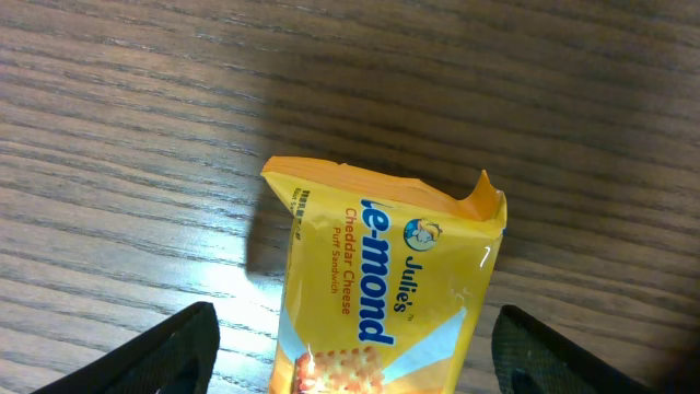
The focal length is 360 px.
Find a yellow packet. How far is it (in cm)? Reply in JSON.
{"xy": [395, 245], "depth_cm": 8.0}
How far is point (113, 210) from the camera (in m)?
0.108
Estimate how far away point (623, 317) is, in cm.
11.3
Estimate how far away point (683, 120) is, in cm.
9.7
